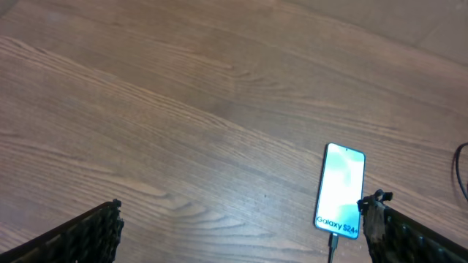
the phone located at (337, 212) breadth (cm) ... 7.5
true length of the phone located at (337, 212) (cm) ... 15.4
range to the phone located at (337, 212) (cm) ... 40.2
